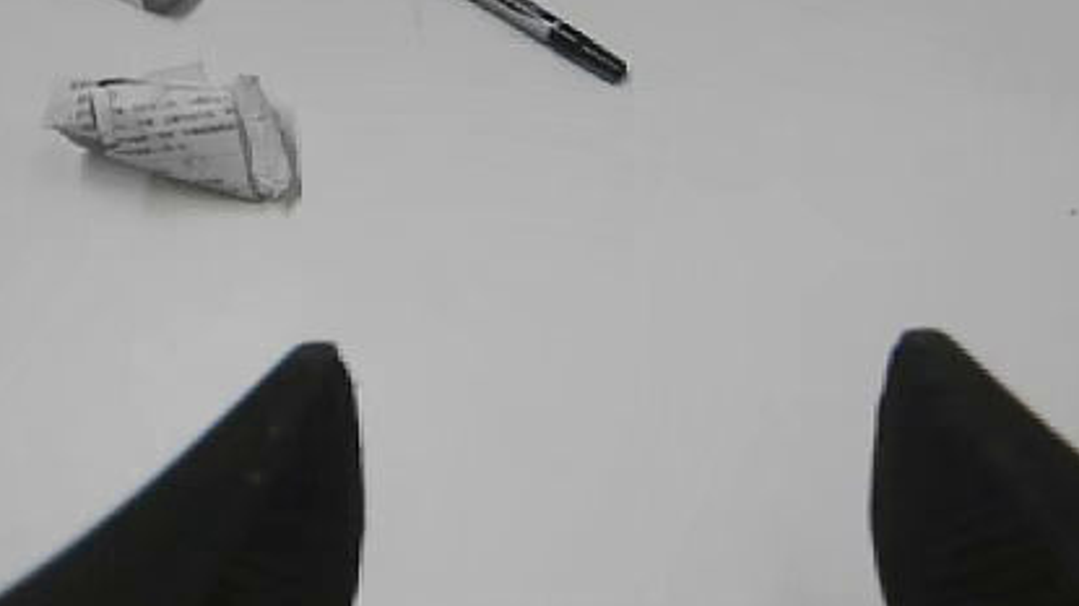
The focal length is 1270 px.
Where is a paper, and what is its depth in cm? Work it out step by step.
Location: (175, 126)
Edge pixels: (164, 176), (196, 66)
Size in pixels = sqrt((196 - 164)^2 + (176 - 66)^2) = 115 px
True size: about 3.4 cm
Distance = focal length * true size / size in pixels = 1270 * 3.4 / 115 = 37.5 cm
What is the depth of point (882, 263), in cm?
39.2
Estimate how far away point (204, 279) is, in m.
0.380
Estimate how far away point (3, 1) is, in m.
0.434
